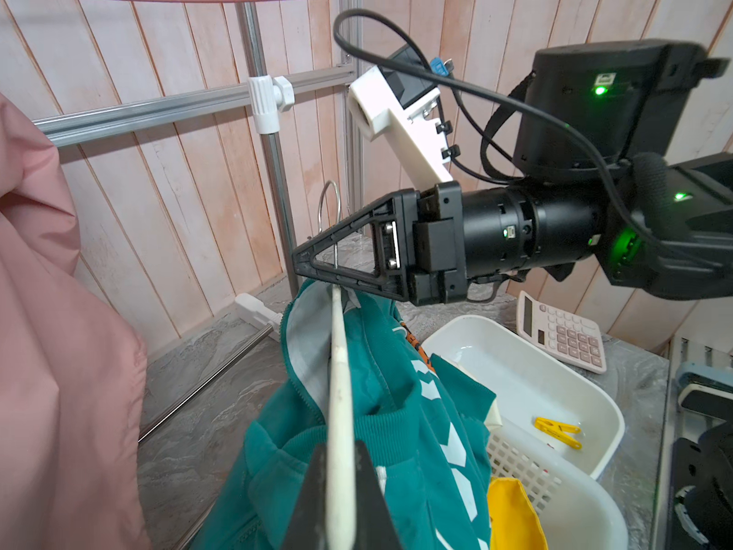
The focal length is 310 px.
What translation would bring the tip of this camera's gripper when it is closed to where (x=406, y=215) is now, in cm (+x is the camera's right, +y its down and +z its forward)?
(3.0, -8.6, 9.7)

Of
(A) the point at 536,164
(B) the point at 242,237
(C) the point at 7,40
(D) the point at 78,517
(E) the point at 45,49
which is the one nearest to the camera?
(A) the point at 536,164

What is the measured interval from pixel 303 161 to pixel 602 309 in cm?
70.3

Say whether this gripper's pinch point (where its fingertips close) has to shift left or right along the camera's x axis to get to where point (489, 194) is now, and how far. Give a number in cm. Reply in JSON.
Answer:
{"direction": "right", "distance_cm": 8.6}

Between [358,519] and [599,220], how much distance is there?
22.2 cm

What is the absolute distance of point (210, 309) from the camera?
637mm

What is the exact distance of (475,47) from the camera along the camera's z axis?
1.934 feet

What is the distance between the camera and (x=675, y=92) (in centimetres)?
16.6

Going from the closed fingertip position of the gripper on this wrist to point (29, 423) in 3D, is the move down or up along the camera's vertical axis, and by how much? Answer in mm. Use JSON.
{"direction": "down", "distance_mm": 45}

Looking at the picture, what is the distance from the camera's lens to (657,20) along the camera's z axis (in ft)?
1.495

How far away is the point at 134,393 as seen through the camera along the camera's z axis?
34.4 centimetres

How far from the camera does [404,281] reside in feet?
0.642

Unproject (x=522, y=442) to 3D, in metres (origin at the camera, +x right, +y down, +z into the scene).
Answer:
(0.165, 0.168, 0.340)

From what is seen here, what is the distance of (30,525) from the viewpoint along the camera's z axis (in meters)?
0.165

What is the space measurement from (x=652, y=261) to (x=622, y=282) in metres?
0.021

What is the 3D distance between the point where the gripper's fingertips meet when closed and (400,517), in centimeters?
8.9

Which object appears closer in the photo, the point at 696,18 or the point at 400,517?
the point at 400,517

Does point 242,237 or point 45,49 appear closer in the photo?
point 45,49

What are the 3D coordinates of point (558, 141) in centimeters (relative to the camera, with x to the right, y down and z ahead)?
(10.7, -7.0, 18.5)

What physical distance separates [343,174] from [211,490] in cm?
71.6

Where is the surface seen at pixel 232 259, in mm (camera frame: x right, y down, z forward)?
(-293, -31, 649)

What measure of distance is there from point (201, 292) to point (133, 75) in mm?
356

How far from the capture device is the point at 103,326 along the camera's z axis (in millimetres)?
326

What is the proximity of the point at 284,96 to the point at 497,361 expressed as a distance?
1.608 ft

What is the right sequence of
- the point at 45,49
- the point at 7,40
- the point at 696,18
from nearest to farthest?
the point at 7,40, the point at 45,49, the point at 696,18

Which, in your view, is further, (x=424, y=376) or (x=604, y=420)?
(x=604, y=420)

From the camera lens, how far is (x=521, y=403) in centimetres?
48.7
